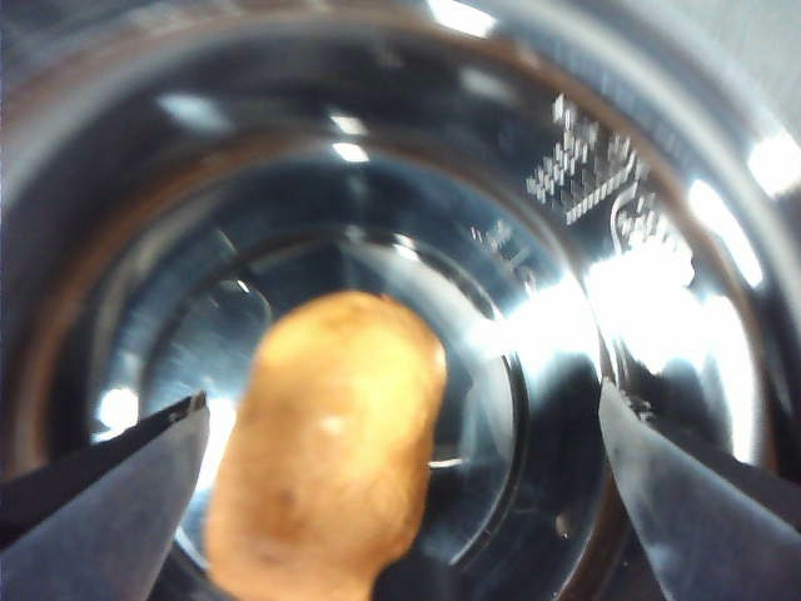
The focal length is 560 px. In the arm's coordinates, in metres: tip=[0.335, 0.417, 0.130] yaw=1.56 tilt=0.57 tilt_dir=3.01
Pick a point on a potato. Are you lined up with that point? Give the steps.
Potato: pixel (328, 438)
Where the gripper would land: (406, 407)
Gap right in the picture ~ -0.020 m
Gap up in the picture ~ -0.008 m
Picture right, in the arm's axes = (cos(yaw), sin(yaw)) = (cos(1.56), sin(1.56)) = (0.011, 1.000)
Picture up, in the arm's axes = (-sin(yaw), cos(yaw)) = (-1.000, 0.011)
Move = gap right * picture right + gap up * picture up = -0.020 * (0.011, 1.000) + (-0.008) * (-1.000, 0.011) = (0.008, -0.020) m
Goal = tip + move = (0.335, 0.417) + (0.008, -0.020) = (0.343, 0.397) m
Distance to move = sqrt(0.008**2 + (-0.020)**2) = 0.022 m
Lined up (within 0.02 m)? 0.022 >= 0.02, so no
